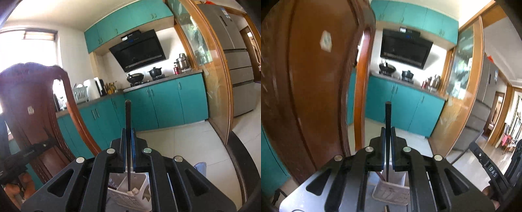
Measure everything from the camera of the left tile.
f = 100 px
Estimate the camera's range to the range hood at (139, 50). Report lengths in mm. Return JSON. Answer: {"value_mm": 1694}
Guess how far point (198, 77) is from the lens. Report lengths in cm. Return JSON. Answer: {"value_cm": 121.2}
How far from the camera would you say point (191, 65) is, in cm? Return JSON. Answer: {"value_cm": 156.5}
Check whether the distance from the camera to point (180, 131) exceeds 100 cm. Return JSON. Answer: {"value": true}
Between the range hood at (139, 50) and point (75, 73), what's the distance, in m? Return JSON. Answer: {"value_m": 1.228}
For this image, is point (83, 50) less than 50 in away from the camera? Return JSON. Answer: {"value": false}
